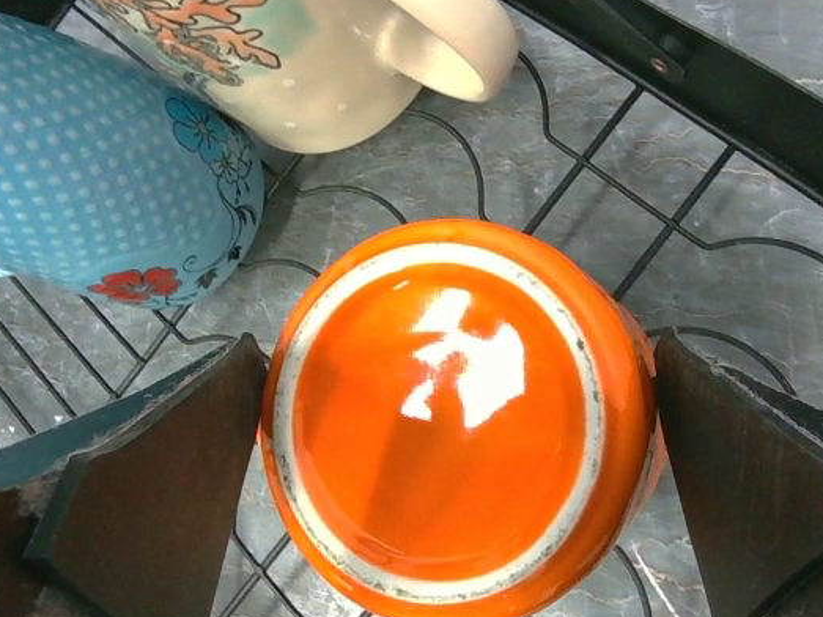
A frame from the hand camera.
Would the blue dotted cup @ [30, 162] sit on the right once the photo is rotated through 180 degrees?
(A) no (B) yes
(B)

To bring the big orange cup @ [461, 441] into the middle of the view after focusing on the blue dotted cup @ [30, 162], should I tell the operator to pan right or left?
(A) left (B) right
(B)

